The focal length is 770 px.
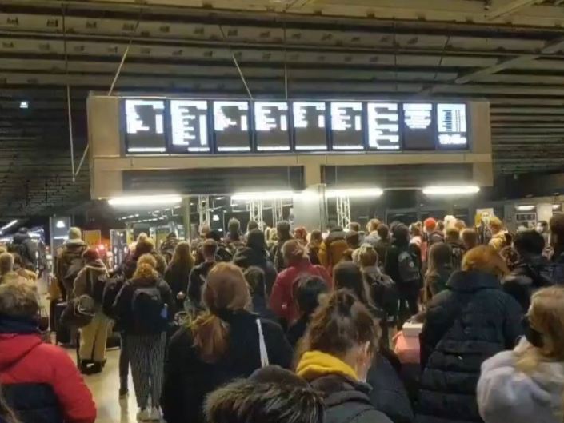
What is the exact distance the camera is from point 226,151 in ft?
23.4

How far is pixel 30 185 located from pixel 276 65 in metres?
15.3

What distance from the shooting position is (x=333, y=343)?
8.59ft

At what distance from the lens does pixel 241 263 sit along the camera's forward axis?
23.2 feet

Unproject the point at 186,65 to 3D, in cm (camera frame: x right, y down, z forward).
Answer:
(-133, -204, 1076)

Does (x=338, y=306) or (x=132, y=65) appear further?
(x=132, y=65)

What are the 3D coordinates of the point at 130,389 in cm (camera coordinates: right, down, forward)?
(-157, 186, 804)

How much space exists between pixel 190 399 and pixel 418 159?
4925mm

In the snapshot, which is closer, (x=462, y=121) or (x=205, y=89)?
(x=462, y=121)

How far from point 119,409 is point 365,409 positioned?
5.56 m

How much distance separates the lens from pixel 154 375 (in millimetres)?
6696

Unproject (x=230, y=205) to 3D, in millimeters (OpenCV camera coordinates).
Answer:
(-1003, -123, 14914)

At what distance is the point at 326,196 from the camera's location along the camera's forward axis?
8.49 m

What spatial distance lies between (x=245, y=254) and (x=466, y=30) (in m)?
4.94

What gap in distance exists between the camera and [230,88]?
41.0 ft

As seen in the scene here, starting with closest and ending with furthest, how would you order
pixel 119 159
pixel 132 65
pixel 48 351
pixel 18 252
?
1. pixel 48 351
2. pixel 119 159
3. pixel 132 65
4. pixel 18 252

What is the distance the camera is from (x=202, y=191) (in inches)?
289

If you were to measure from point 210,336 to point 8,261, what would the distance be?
13.9ft

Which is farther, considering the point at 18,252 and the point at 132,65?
the point at 18,252

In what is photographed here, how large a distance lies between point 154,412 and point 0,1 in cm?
423

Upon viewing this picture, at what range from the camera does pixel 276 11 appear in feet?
26.3

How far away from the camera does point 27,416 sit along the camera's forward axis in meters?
3.28

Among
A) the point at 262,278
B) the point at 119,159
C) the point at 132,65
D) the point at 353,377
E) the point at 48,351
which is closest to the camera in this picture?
the point at 353,377
